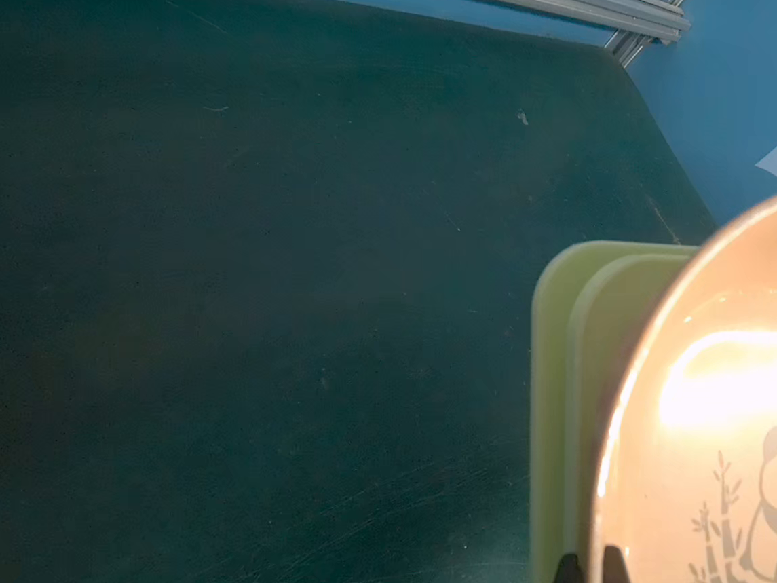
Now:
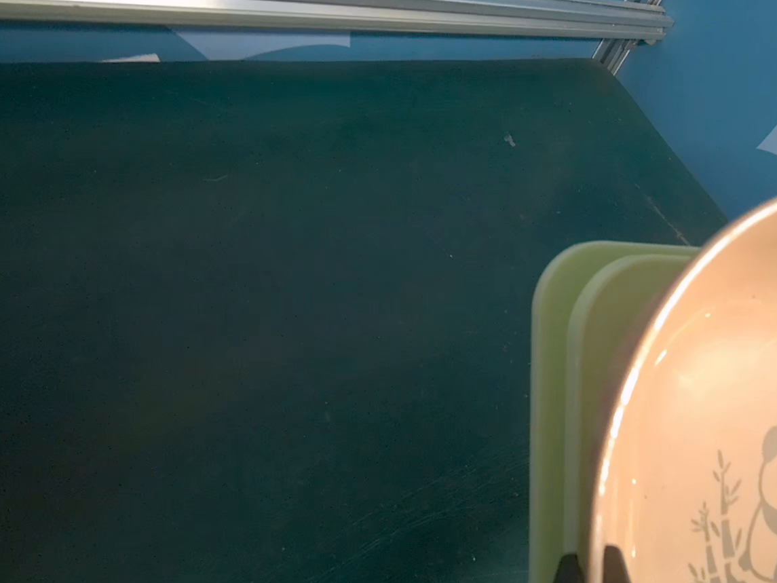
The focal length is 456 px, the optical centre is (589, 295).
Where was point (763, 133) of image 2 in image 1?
[764, 151]
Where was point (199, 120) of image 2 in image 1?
[199, 40]
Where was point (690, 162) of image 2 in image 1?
[688, 167]
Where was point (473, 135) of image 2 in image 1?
[486, 106]
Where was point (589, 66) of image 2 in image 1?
[602, 55]
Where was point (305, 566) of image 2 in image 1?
[291, 542]
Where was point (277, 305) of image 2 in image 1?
[275, 257]
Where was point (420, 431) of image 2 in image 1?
[418, 409]
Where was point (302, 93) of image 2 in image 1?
[314, 30]
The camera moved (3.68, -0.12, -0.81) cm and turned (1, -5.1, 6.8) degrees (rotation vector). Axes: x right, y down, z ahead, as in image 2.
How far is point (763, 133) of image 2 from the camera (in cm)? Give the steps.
Same point in image 1: (764, 151)
Lens distortion: small, but non-square pixels can throw off triangulation
Depth ≈ 60.6 cm
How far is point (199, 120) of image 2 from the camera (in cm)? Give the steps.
Same point in image 1: (199, 40)
Lens distortion: small, but non-square pixels can throw off triangulation
Depth ≈ 30.2 cm
